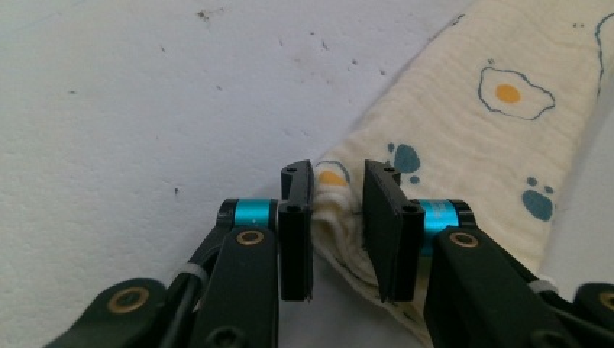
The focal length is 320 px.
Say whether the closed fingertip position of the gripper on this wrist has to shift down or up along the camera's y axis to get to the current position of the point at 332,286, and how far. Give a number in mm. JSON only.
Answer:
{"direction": "down", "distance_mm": 28}

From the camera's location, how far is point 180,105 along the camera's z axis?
0.412 feet

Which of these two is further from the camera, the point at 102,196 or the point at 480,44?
the point at 480,44

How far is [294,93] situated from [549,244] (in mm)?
114

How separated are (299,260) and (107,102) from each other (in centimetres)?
10.1

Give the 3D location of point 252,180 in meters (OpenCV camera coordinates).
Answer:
(-0.020, 0.002, 0.117)

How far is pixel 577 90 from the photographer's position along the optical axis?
0.16 m

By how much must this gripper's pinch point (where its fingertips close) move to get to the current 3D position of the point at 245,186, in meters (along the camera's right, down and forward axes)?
(-0.032, -0.003, 0.002)

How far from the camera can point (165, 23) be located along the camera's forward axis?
0.466 ft

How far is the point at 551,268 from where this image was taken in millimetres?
107

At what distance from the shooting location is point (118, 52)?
132 millimetres

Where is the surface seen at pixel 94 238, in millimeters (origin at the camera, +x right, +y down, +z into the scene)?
(-69, 21, 101)

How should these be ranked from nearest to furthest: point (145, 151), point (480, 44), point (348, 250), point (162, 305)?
point (162, 305), point (348, 250), point (145, 151), point (480, 44)

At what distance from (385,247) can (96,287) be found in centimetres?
8.7

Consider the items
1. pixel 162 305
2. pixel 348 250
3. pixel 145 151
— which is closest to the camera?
pixel 162 305

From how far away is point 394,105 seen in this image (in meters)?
0.12

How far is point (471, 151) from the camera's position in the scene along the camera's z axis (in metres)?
0.12

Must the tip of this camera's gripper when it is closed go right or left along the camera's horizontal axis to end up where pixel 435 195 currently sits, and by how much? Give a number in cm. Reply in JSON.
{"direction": "right", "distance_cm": 3.4}

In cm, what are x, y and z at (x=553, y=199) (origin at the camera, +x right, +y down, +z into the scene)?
(9.6, 1.0, 12.1)

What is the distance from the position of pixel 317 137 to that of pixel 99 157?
81 mm

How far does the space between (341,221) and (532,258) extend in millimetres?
65

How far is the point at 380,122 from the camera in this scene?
116mm

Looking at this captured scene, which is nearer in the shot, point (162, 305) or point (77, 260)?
point (162, 305)

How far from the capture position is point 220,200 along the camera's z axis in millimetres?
112

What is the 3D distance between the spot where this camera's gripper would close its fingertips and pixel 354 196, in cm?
1.6

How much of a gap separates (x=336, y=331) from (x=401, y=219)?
0.163ft
